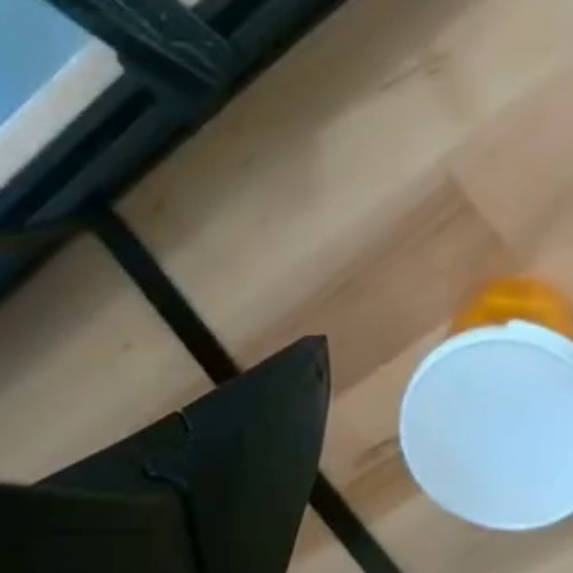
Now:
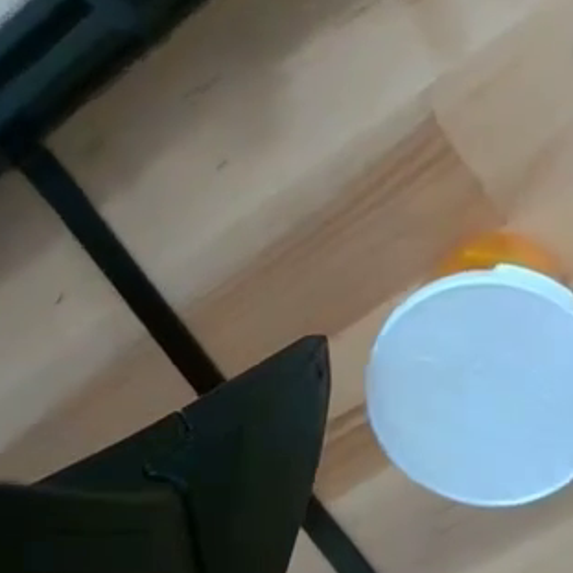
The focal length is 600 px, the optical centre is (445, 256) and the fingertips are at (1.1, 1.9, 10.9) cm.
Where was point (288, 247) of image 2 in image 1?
[329, 295]
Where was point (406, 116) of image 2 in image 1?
[429, 177]
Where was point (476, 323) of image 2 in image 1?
[492, 372]
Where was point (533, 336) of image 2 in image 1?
[541, 383]
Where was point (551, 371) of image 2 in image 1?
[558, 413]
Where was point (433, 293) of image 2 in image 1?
[456, 348]
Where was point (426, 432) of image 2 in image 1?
[451, 465]
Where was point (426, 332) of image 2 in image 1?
[451, 380]
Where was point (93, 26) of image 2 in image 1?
[155, 113]
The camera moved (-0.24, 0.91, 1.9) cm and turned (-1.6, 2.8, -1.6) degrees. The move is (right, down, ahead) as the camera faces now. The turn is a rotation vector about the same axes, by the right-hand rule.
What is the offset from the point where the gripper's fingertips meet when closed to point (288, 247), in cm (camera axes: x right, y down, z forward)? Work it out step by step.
Same point in image 1: (329, 295)
Lens distortion: small
Without the rotation = (329, 295) rotated by (1.6, -2.8, 1.6) degrees = (298, 275)
Disparity in y = 275 - 247 = 28 px
Pixels from centre = 275 - 256 = 19 px
Depth = (focal length * move down - pixels from centre * move ahead) / disparity = (600 * 0.91 - 19 * 1.9) / 28 = (546 - 36.1) / 28 = 509.9 / 28 = 18.2 cm
Right of the camera = (x - centre x) * depth / focal length = (288 - 445) * 18.2 / 600 = -4.8 cm
Down from the camera = (y - centre y) * depth / focal length = (247 - 256) * 18.2 / 600 = -0.3 cm
From the fingertips = (right, down, depth) - fingertips = (-4.8, -0.3, 18.2) - (1.1, 1.9, 10.9) = (-5.9, -2.2, 7.3) cm
Between the fingers? no
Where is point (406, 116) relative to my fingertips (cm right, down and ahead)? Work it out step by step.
Same point in image 1: (429, 177)
Lens distortion: small
Without the rotation = (429, 177) rotated by (1.6, -2.8, 1.6) degrees = (402, 159)
Disparity in y = 159 - 116 = 43 px
Pixels from centre = 159 - 256 = -97 px
Depth = (focal length * move down - pixels from centre * move ahead) / disparity = (600 * 0.91 - (-97) * 1.9) / 43 = (546 - (-184.3)) / 43 = 730.3 / 43 = 17.0 cm
Right of the camera = (x - centre x) * depth / focal length = (406 - 445) * 17.0 / 600 = -1.1 cm
Down from the camera = (y - centre y) * depth / focal length = (116 - 256) * 17.0 / 600 = -4.0 cm
From the fingertips = (right, down, depth) - fingertips = (-1.1, -4.0, 17.0) - (1.1, 1.9, 10.9) = (-2.2, -5.9, 6.1) cm
Between the fingers? no
